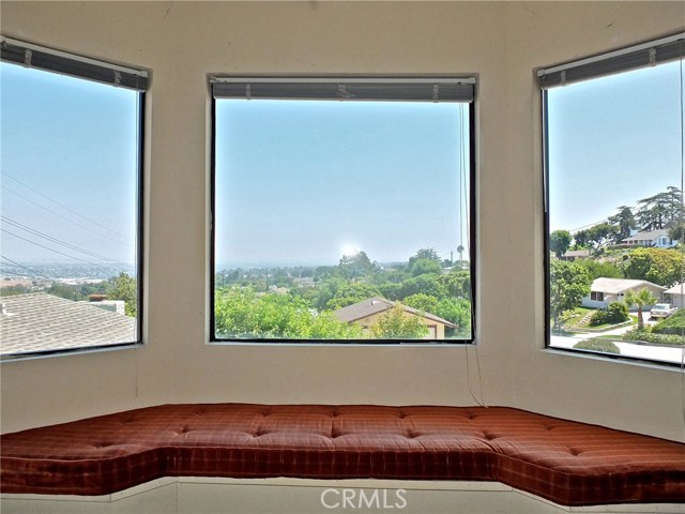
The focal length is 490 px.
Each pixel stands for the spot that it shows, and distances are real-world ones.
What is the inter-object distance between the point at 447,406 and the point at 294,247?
4.00 ft

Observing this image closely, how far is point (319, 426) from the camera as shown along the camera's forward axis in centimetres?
222

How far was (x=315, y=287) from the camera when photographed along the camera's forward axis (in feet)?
9.18

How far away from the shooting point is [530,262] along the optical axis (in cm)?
260

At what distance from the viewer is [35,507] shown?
1861 mm

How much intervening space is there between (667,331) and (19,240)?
3116 millimetres

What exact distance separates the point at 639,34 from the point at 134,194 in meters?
2.67

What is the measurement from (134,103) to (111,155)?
32 cm

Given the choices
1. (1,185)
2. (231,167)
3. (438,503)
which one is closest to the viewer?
(438,503)

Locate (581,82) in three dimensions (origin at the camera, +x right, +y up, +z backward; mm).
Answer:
(1235, 898, -2508)

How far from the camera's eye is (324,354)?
2.66m

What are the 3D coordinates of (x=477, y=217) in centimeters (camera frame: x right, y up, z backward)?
(75, 22, -269)

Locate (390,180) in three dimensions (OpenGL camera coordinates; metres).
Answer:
(0.27, 0.44, -2.79)

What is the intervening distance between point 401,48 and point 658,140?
4.49 ft

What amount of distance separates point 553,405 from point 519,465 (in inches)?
29.1

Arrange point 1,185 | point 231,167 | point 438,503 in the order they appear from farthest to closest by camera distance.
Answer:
1. point 231,167
2. point 1,185
3. point 438,503

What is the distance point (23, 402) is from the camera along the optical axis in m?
2.27

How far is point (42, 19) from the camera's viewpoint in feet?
7.77

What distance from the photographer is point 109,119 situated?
2.62m

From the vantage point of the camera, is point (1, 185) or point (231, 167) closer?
point (1, 185)

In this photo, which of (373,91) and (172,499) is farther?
(373,91)

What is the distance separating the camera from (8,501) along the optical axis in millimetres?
1868
